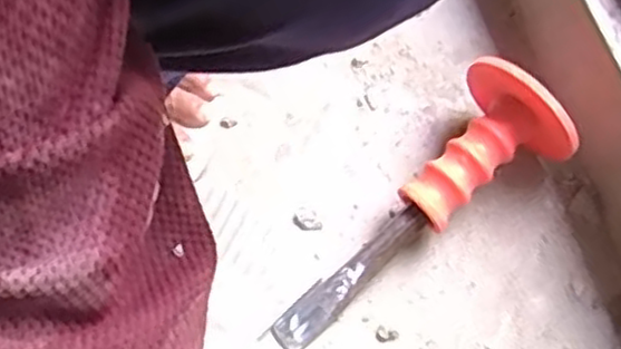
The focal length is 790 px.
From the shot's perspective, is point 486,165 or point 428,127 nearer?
point 486,165

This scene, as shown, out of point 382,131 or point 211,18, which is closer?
point 211,18

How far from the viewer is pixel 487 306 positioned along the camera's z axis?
45.0 cm

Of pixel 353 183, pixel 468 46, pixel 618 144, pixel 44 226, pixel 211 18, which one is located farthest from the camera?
pixel 468 46

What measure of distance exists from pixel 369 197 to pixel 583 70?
0.147m

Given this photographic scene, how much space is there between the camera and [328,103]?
51.2 centimetres

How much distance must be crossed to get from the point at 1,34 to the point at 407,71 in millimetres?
407

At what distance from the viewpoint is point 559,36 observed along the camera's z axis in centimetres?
48.4

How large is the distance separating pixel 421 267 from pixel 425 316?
30mm

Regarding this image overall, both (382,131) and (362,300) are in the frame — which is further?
(382,131)

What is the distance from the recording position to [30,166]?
0.144m

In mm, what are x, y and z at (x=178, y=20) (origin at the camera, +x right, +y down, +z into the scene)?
(-31, -36, 187)

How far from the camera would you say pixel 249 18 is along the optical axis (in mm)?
184

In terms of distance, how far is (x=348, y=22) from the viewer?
0.185 m

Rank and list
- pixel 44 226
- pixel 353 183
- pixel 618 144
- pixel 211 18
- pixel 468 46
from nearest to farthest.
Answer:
pixel 44 226 < pixel 211 18 < pixel 618 144 < pixel 353 183 < pixel 468 46

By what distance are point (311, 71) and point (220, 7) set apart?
1.128 feet

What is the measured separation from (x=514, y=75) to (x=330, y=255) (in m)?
0.146

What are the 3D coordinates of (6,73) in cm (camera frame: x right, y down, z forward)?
(-5.3, -1.8, 13.9)

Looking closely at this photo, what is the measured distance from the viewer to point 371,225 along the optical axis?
47.3 cm

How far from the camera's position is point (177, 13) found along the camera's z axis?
0.606 ft

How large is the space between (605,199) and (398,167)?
0.406 feet

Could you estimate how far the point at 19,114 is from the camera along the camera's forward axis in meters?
0.145

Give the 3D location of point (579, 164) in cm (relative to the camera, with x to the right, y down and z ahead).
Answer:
(16.3, -0.6, 47.5)
